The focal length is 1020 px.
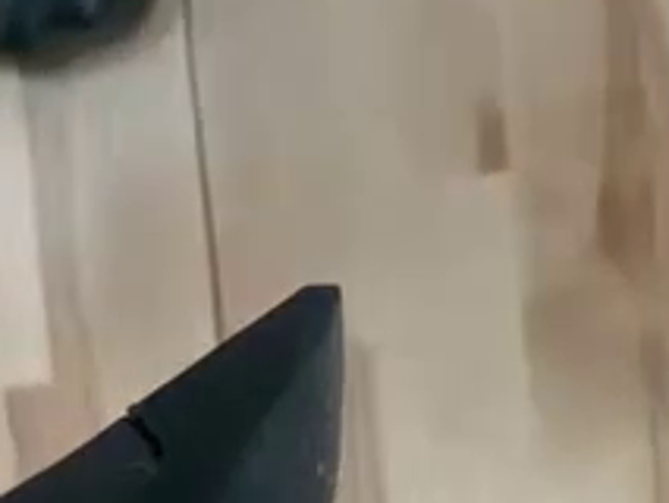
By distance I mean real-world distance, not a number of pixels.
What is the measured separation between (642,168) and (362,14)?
3.71 inches

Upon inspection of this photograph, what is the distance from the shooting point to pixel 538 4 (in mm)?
288

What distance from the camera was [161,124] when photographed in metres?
0.282

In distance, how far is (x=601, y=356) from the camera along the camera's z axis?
300 mm

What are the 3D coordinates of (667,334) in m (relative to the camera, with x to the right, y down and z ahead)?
(0.101, 0.025, 0.302)

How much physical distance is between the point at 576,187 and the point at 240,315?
10.3cm

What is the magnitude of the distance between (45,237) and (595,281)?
155 millimetres

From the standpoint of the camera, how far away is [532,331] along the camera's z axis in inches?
11.72

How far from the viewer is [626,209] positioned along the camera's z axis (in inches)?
11.67

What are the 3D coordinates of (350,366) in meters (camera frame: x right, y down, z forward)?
(0.006, 0.032, 0.294)

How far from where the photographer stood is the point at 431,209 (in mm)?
291

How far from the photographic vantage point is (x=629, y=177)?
11.64 inches

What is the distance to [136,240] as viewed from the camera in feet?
0.933

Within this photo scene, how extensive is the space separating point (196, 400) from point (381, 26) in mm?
219

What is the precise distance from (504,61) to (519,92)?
0.010 meters

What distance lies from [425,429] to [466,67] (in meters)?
0.104

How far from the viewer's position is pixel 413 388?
0.296 m

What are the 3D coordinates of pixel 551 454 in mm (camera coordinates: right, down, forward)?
(65, 60, 302)
